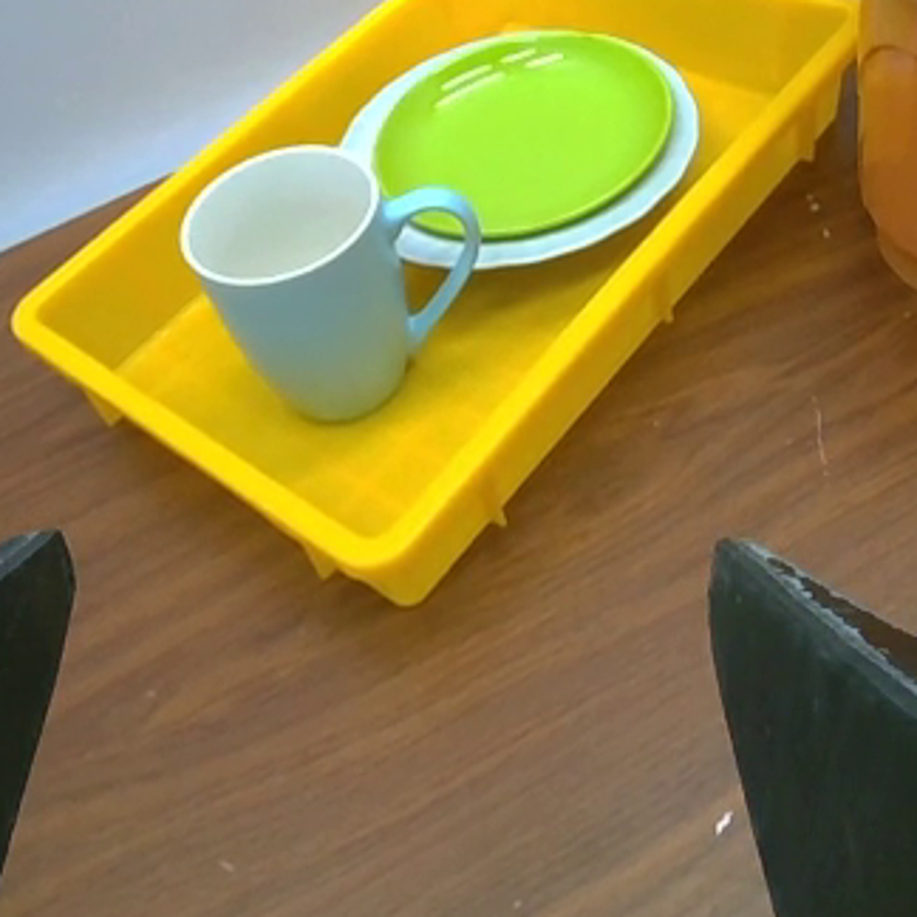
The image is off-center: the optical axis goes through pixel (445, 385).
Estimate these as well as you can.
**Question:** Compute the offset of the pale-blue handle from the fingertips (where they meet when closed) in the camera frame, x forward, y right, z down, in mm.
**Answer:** (295, 3, -99)

